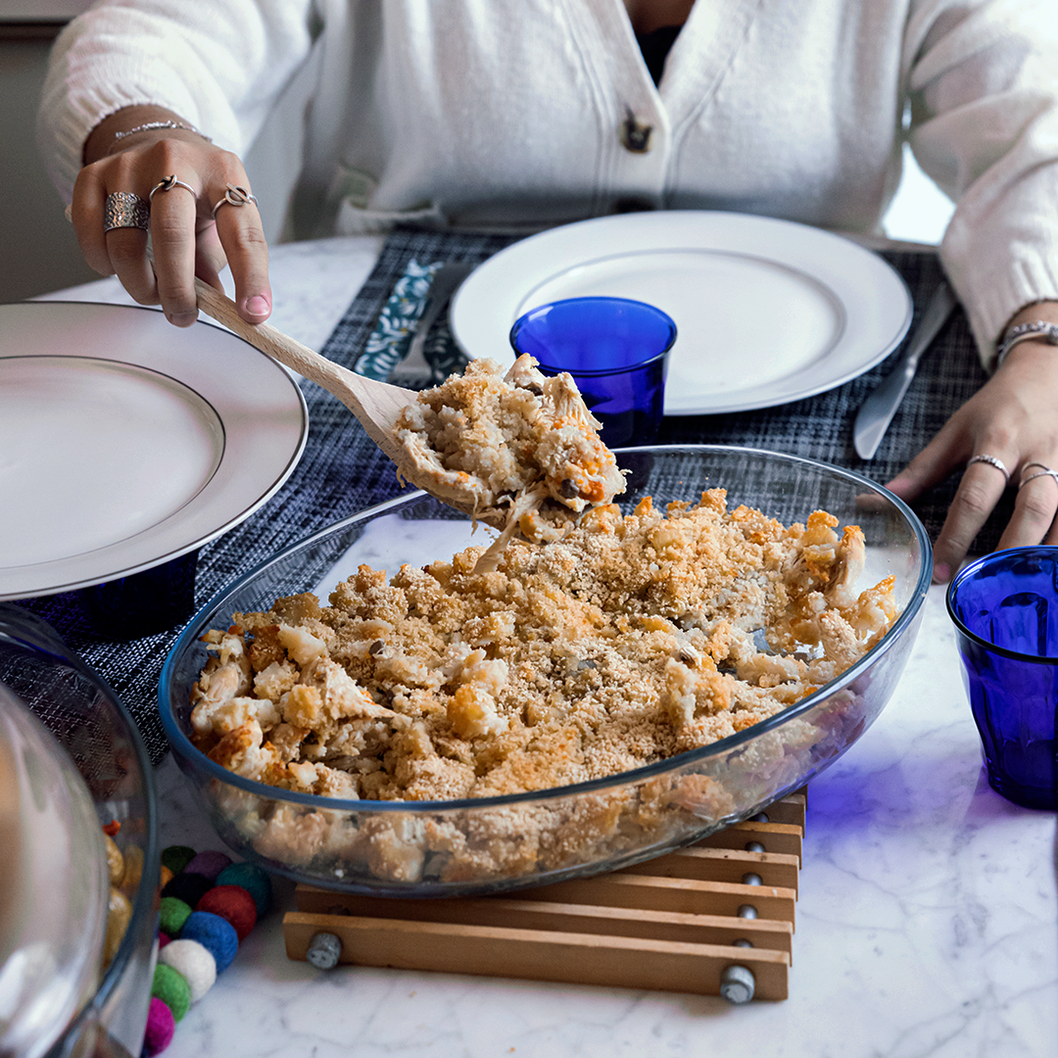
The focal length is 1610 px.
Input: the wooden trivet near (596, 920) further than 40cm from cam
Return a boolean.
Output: true
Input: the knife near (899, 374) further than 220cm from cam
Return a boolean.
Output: false
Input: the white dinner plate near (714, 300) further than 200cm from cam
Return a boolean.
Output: false
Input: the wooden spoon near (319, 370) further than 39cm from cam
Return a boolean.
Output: true
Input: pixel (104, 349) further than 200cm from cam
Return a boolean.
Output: false
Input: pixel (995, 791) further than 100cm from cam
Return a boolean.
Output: false
